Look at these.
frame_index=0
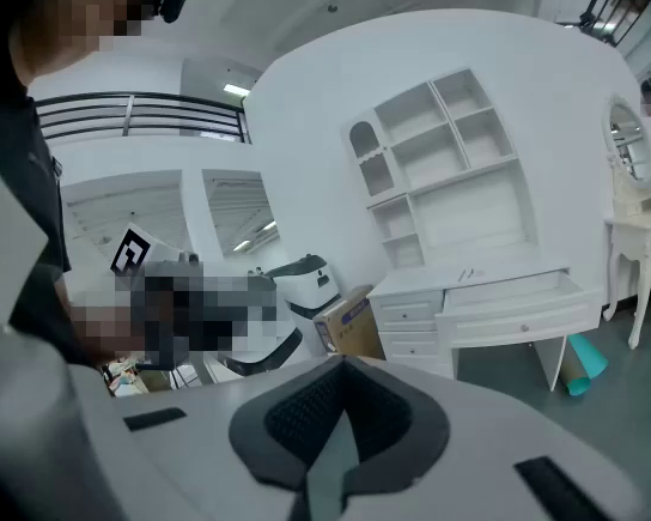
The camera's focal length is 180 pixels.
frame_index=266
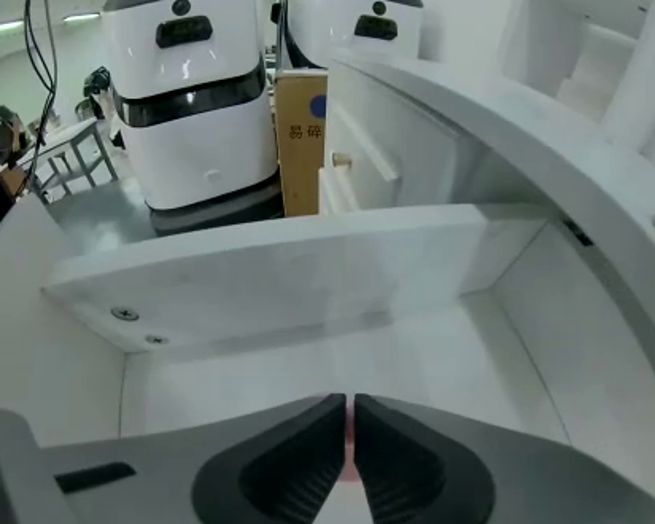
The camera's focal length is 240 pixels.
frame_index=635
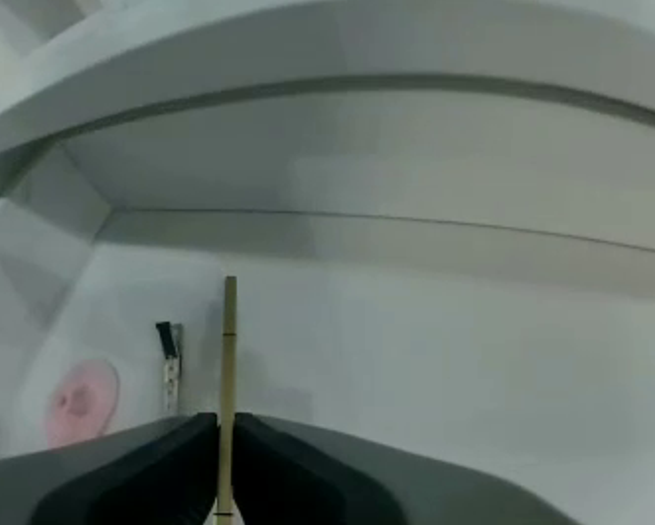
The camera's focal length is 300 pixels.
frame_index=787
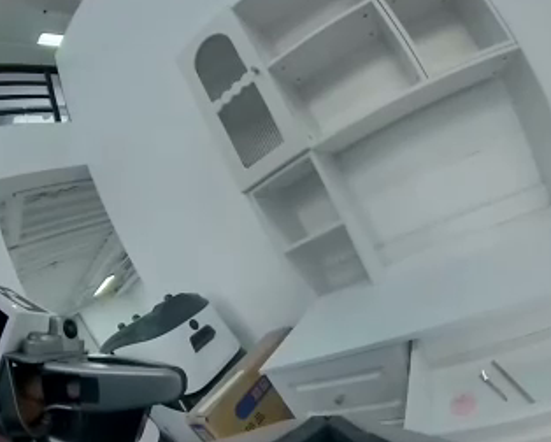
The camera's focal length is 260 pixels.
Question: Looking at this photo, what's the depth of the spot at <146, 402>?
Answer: Around 0.16 m

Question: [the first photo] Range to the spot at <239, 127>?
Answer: Around 2.31 m

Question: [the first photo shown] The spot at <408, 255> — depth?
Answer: Around 1.35 m

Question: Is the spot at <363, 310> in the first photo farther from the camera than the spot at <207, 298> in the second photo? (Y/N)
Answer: Y

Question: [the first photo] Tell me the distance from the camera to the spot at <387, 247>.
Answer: Around 1.27 m

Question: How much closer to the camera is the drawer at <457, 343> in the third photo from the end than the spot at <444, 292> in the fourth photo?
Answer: 0.38 m

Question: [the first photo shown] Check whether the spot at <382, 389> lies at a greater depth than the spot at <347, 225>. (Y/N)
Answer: N

